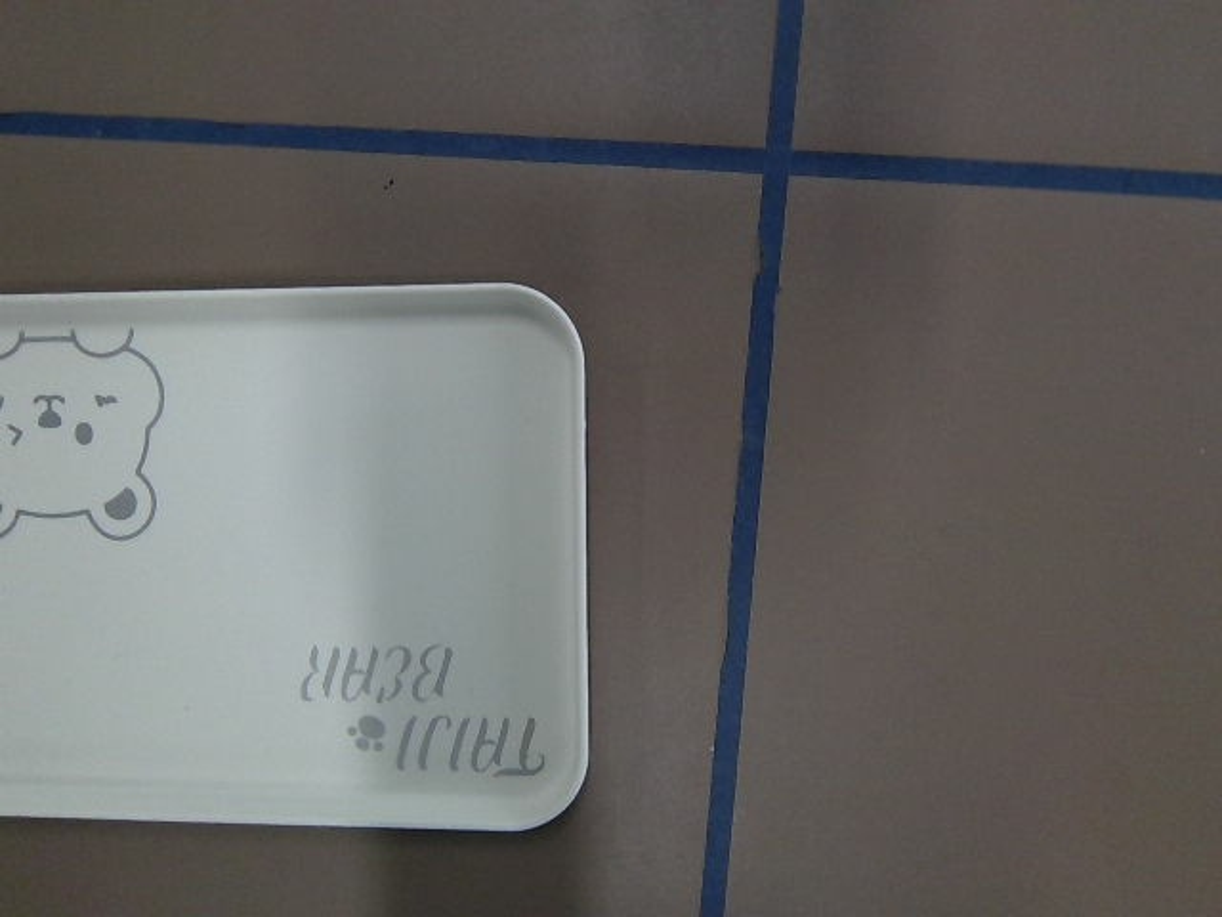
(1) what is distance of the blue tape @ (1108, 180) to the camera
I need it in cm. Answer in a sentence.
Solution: The camera is 34.8 centimeters from the blue tape @ (1108, 180).
